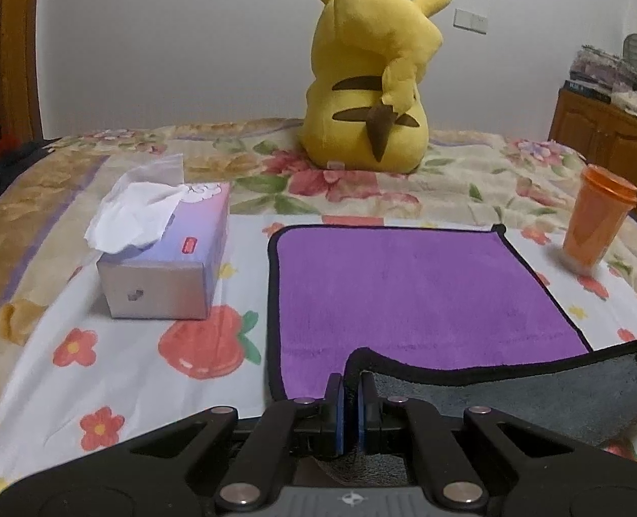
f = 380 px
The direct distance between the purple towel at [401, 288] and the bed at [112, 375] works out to 10.1 inches.
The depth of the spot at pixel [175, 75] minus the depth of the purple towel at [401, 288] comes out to 41.6 inches.
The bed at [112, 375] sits 9.2 inches from the camera.
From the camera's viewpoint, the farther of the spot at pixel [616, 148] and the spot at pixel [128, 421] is the spot at pixel [616, 148].
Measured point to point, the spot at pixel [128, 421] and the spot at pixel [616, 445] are 13.9 inches apart.
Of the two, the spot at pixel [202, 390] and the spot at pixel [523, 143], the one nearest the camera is the spot at pixel [202, 390].
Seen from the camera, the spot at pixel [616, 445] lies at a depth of 7.6 inches.
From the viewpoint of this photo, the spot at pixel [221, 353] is 10.4 inches away.
